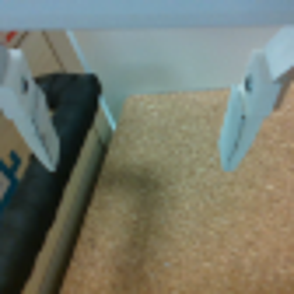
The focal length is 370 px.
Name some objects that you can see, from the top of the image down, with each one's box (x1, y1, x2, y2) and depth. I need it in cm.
- black fabric bag: [0, 74, 102, 294], 29.5 cm
- cardboard box: [0, 112, 32, 214], 33.1 cm

